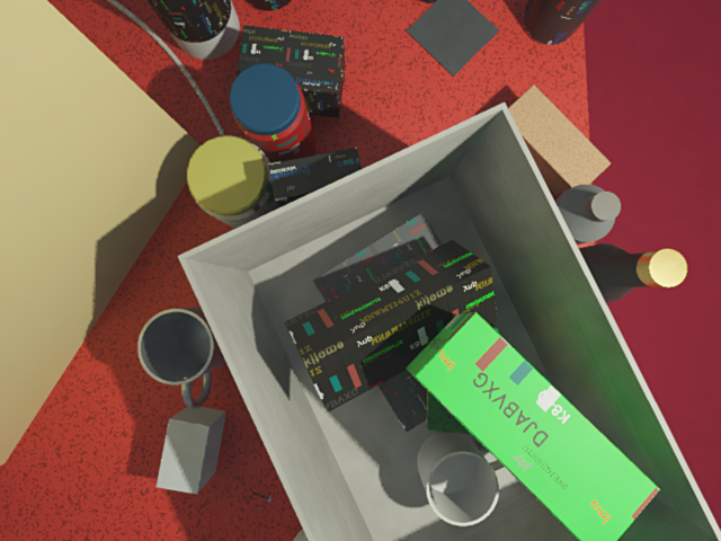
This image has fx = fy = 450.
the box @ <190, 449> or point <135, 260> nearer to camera the box @ <190, 449>
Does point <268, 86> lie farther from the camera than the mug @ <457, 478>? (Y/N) N
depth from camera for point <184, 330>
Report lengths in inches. 23.0 inches
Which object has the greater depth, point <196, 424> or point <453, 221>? point <453, 221>
